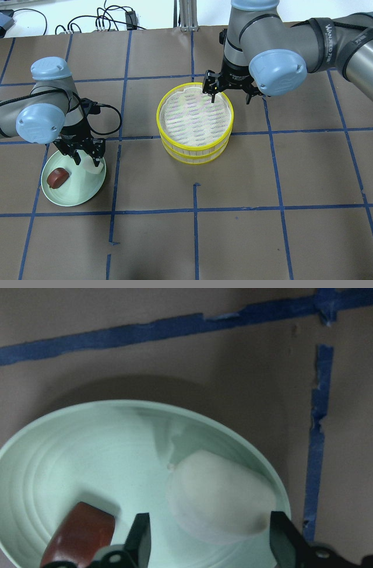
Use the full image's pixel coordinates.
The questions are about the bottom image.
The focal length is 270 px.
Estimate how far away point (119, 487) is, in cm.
19.1
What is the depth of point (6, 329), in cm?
14.4
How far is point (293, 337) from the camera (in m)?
0.14
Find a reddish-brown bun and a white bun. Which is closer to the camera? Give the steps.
Reddish-brown bun: pixel (78, 536), depth ≈ 17.7 cm
White bun: pixel (221, 501), depth ≈ 15.6 cm
Depths: 15.6 < 17.7
Closer: white bun
